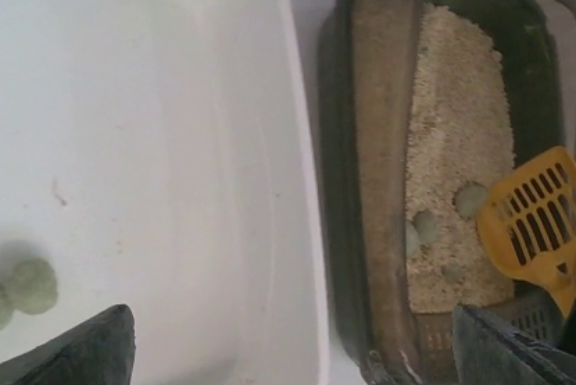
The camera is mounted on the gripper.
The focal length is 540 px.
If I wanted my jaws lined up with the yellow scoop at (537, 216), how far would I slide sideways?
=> 8.2 inches right
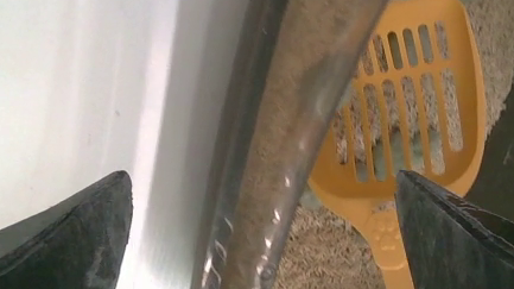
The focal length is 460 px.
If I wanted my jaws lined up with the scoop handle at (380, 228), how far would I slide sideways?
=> 2.3 inches right
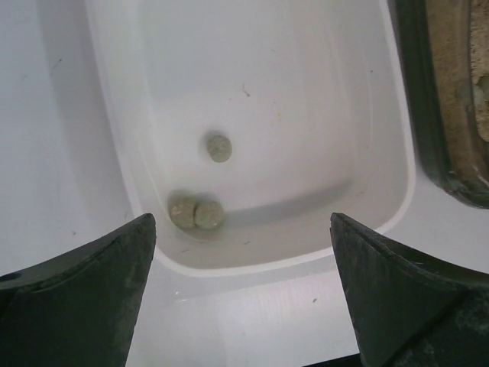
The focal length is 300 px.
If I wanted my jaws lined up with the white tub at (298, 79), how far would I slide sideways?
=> 2.6 inches right
